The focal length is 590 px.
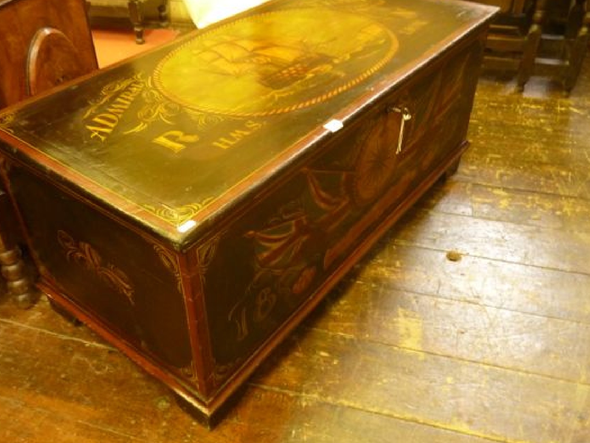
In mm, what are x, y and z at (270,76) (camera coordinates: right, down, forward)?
(-59, -350, 1421)

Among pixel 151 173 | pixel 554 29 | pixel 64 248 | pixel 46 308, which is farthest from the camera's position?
pixel 554 29

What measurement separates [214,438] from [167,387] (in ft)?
0.48

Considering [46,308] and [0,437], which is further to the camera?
[46,308]

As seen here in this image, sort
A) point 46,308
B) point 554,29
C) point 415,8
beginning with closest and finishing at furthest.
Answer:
point 46,308 → point 415,8 → point 554,29

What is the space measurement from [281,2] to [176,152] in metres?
0.97

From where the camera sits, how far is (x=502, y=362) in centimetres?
138

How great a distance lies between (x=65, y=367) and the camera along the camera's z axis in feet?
4.43

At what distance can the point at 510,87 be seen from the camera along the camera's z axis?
2636 millimetres

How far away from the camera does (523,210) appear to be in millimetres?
1873

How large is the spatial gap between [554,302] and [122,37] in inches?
96.2

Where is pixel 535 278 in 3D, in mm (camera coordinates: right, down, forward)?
(646, 154, 1614)

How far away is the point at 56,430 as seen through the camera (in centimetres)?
121

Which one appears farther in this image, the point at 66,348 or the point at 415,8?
the point at 415,8

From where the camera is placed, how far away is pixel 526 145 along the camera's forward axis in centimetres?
221

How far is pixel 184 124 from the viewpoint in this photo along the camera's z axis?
1.21 meters

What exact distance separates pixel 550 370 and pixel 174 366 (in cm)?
84

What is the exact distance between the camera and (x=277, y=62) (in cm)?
149

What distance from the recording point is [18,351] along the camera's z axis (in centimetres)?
139

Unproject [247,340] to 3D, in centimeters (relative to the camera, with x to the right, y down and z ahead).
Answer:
(-10, 25, 122)

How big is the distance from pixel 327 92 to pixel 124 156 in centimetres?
49

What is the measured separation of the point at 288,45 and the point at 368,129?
0.39 metres

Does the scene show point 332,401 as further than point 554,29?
No
